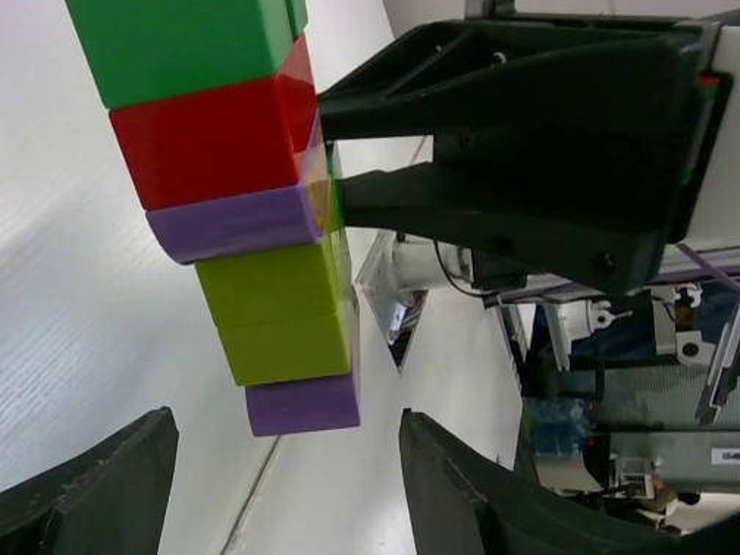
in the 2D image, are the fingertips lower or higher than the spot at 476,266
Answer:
lower
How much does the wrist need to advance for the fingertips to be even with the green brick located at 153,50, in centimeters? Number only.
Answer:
1.9
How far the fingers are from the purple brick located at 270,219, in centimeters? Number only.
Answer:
5.7
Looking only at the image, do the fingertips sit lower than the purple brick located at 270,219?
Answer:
yes
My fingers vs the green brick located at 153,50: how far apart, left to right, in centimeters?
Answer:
left 2.0
